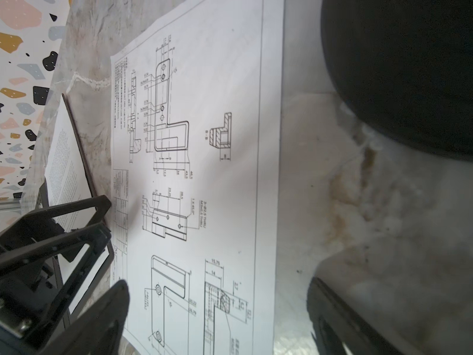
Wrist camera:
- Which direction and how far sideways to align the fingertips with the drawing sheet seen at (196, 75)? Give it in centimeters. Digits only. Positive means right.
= -1.4
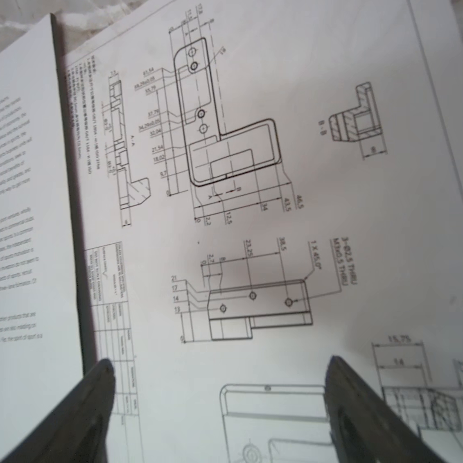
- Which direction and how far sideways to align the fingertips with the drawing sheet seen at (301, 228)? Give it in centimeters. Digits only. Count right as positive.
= 3.5
